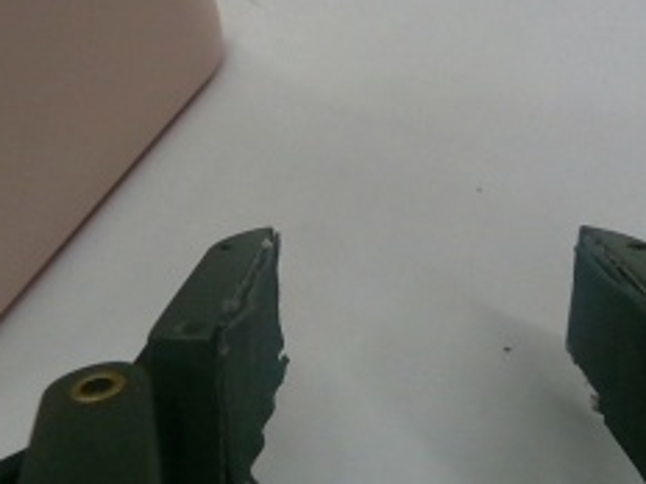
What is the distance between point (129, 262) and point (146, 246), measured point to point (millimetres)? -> 6
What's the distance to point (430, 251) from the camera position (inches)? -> 5.3
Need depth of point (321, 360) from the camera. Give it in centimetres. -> 12.7
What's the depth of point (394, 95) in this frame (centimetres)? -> 16.2
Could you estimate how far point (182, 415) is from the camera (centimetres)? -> 7.1
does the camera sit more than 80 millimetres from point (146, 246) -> yes
